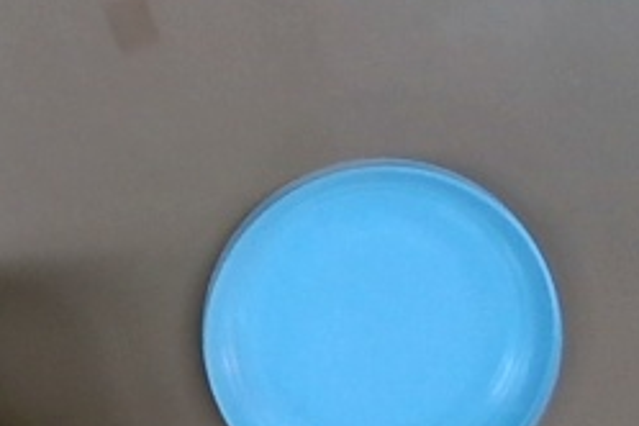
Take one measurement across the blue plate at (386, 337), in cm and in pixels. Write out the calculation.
Real size ~ 19.9 cm
Edges: (204, 333), (560, 333)
Apparent size = 560 - 204 = 356 px
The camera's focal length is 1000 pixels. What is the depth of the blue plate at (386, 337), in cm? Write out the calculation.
Distance from the camera = focal length * real size / apparent size = 1000 * 19.9 / 356 = 55.9 cm
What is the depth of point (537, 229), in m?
0.567
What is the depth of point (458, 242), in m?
0.557
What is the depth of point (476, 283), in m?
0.560
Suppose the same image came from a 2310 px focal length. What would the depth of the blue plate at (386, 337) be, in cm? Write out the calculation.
Distance from the camera = focal length * real size / apparent size = 2310 * 19.9 / 356 = 129.1 cm
